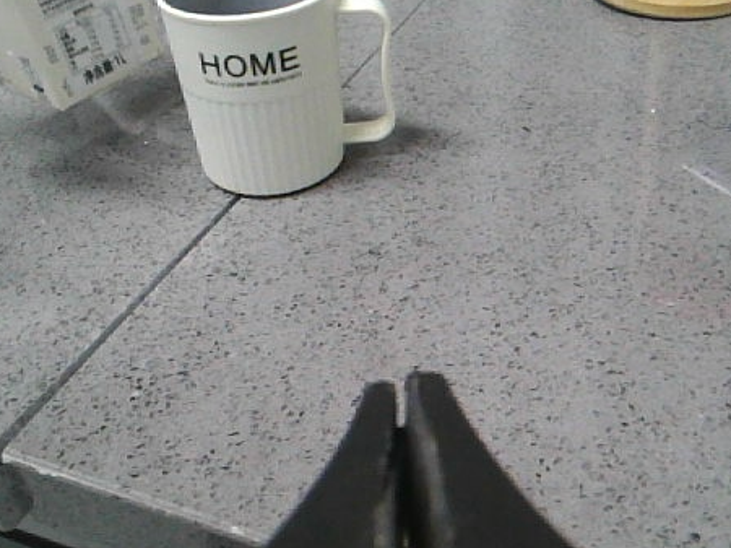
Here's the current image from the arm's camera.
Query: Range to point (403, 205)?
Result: ~38.9 centimeters
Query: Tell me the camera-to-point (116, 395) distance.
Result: ~30.8 centimeters
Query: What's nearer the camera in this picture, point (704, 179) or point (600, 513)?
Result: point (600, 513)
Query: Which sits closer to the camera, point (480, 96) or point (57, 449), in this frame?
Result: point (57, 449)
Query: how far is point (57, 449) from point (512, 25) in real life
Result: ~40.8 centimeters
